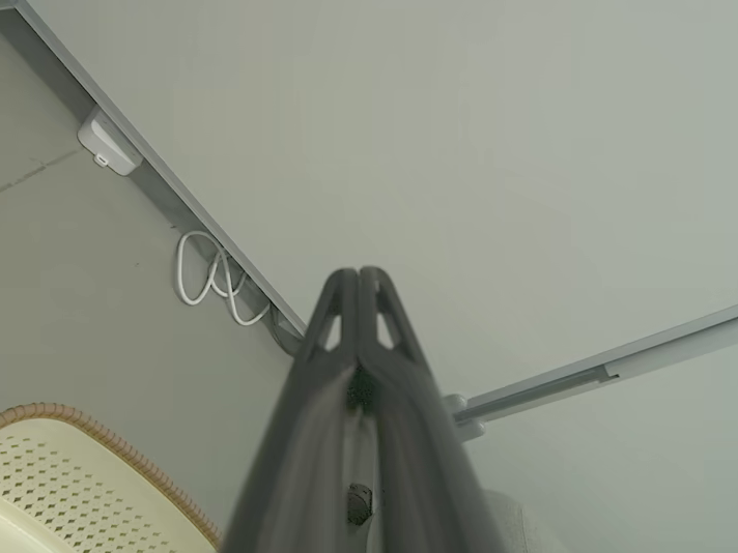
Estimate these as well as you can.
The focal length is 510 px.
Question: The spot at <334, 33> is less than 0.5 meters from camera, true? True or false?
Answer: false

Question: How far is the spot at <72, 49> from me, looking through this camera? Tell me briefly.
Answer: Looks like 0.663 meters.

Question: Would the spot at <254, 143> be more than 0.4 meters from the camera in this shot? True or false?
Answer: true

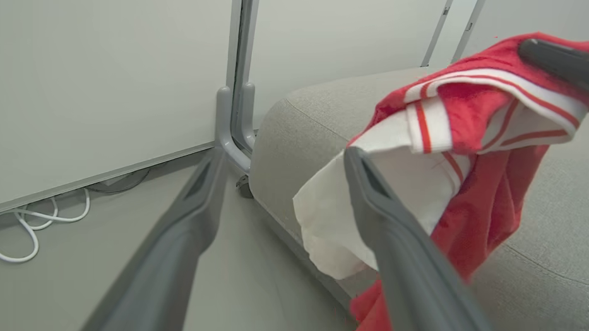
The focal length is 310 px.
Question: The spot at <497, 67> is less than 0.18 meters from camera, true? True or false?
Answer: true

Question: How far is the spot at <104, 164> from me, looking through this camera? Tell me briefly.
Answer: Looks like 0.664 meters.

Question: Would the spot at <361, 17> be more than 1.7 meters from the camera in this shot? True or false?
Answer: false

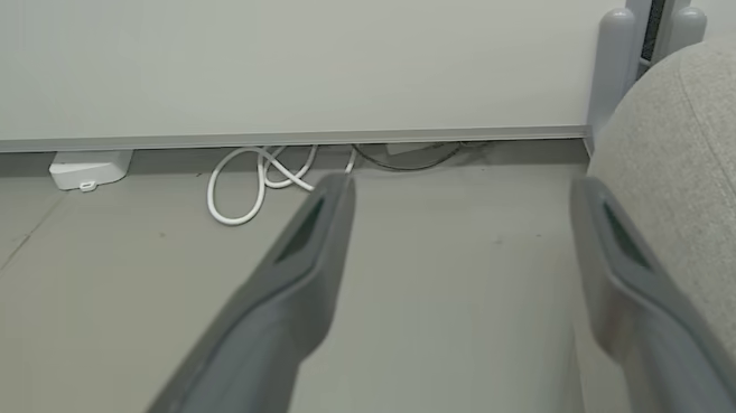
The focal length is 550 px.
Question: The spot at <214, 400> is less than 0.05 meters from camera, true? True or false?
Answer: false

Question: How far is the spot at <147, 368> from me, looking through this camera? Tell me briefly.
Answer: Looks like 0.601 meters.

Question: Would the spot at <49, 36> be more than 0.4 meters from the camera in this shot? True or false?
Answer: true

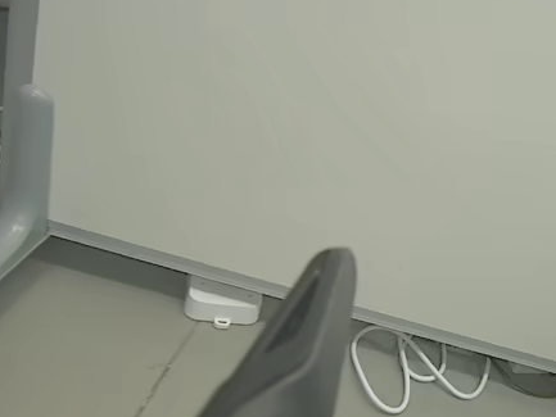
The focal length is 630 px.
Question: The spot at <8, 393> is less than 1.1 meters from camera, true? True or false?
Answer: true

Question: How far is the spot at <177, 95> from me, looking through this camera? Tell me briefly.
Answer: Looks like 0.733 meters.

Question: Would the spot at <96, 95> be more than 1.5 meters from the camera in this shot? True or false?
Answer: false

